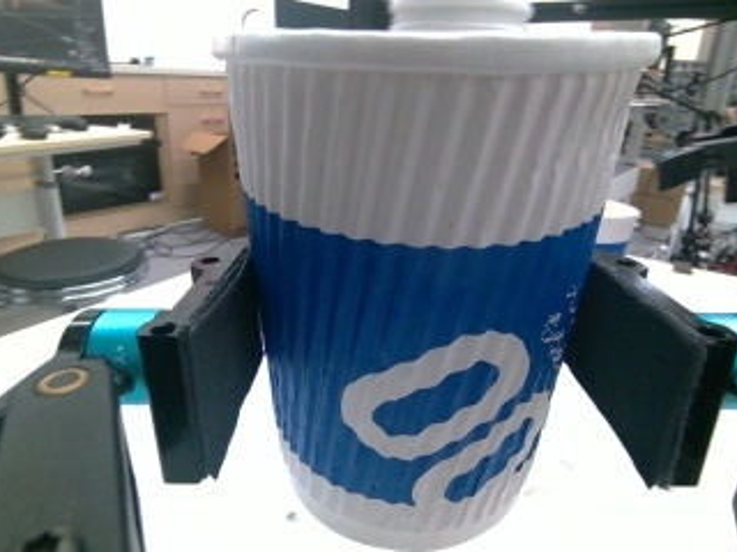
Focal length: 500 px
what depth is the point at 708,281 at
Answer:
About 54.3 cm
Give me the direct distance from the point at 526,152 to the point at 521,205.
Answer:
About 0.7 cm
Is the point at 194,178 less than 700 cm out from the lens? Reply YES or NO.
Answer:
YES
